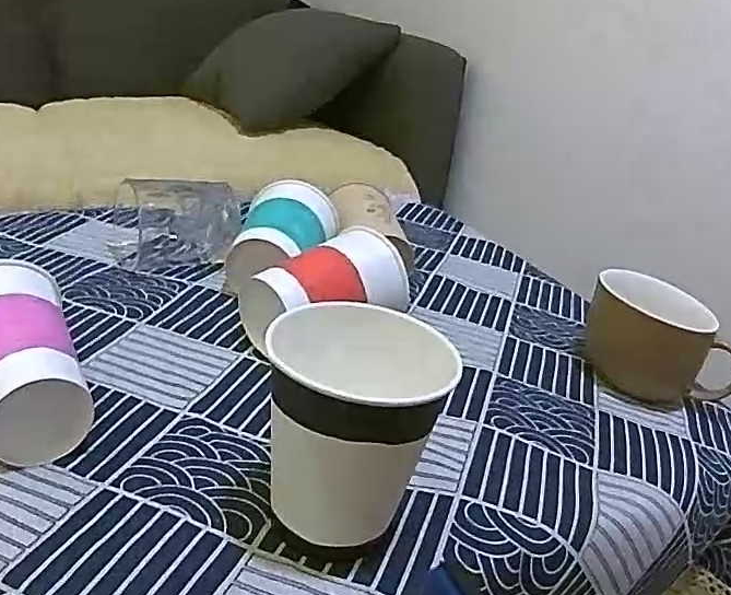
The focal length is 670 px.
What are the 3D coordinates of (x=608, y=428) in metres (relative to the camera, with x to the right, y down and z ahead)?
(0.161, 0.078, 0.415)

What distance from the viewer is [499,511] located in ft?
1.024

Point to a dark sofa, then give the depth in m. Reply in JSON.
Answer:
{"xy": [44, 78], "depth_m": 1.235}

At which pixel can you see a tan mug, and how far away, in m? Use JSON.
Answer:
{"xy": [653, 328], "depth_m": 0.434}

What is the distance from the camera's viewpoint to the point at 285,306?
1.267 feet

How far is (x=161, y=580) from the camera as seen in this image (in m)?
0.236

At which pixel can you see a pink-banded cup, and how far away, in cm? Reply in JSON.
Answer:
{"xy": [12, 357], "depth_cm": 26.5}

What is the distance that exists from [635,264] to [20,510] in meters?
0.864

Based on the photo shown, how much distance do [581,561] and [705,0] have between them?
75.1 centimetres

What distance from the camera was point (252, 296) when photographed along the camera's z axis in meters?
0.404

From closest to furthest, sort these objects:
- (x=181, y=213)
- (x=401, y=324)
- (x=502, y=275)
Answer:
(x=401, y=324) < (x=181, y=213) < (x=502, y=275)

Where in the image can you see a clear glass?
(172,213)

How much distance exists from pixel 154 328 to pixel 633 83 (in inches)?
29.98

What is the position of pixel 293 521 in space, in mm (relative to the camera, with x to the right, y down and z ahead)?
(-28, 90, 263)

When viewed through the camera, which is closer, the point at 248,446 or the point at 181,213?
the point at 248,446

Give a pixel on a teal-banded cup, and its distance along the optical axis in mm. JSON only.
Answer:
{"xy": [287, 213], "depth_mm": 490}

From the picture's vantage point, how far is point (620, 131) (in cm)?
90.5

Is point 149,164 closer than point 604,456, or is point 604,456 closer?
point 604,456

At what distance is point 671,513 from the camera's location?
1.187 ft

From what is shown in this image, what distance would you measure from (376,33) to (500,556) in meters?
1.019

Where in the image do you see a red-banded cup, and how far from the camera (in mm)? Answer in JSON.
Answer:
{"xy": [322, 281], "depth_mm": 405}

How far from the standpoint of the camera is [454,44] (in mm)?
1167

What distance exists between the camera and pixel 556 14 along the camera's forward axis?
96.2 centimetres
